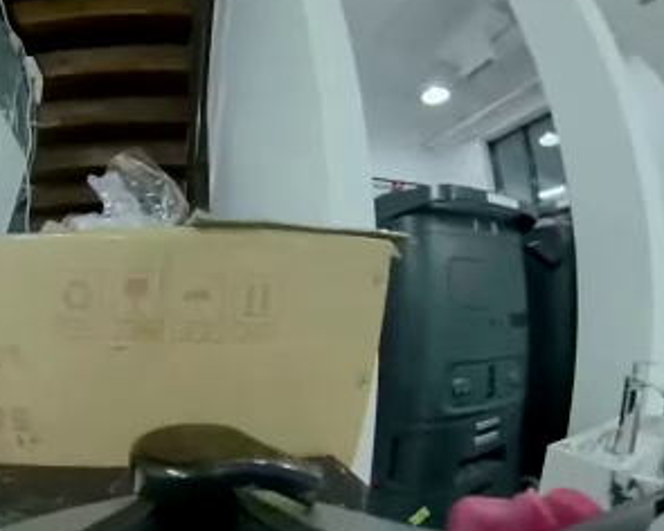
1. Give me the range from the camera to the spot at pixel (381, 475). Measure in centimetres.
78.8 centimetres
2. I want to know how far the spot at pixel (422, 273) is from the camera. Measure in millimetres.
885 millimetres
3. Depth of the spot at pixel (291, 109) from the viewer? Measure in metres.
0.837 metres
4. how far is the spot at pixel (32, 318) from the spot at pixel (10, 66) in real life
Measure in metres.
1.010 metres
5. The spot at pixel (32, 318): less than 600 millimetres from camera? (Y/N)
Y
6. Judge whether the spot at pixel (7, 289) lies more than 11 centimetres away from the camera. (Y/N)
Y
